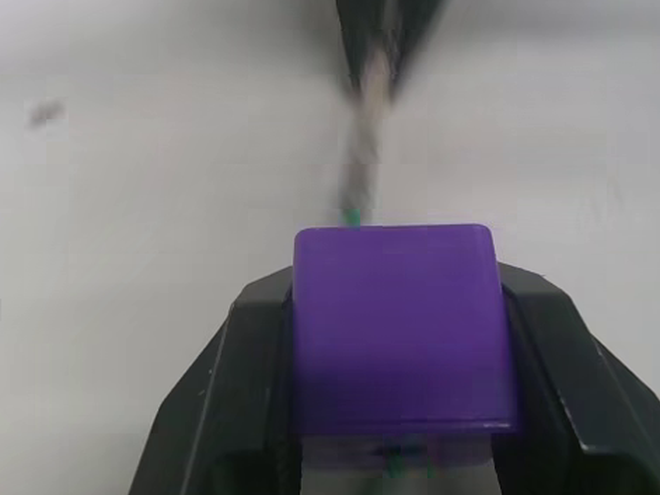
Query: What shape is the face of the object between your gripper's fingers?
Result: Roughly square
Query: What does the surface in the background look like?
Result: Pale, whitish-grey and plain
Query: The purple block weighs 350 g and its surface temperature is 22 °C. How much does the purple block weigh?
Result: 350 g
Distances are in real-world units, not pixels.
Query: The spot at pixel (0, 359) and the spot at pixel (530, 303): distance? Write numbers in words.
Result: nine centimetres
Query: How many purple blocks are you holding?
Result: You are holding one purple block.
